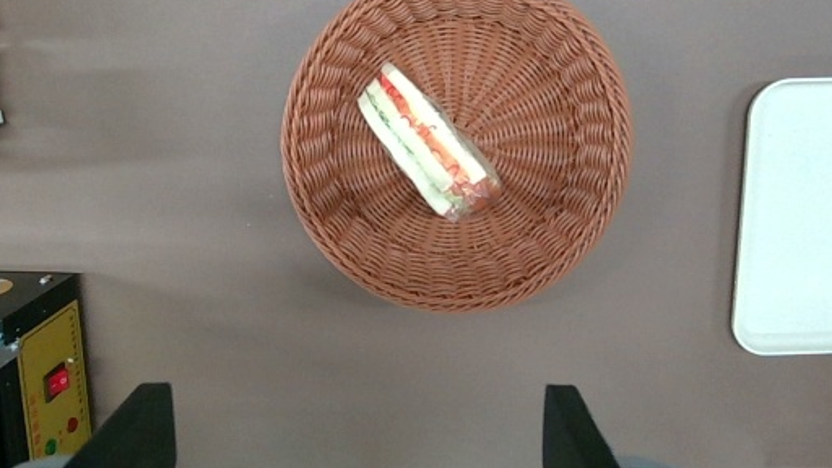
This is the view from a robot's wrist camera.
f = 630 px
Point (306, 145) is 4.1 centimeters above the tabletop.
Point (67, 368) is 4.6 centimeters above the tabletop.
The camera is 58.2 centimeters above the tabletop.
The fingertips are 43.3 centimeters off the tabletop.
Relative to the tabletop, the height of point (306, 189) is 4.8 centimeters.
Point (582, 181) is 2.9 centimeters above the tabletop.
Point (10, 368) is 12.2 centimeters above the tabletop.
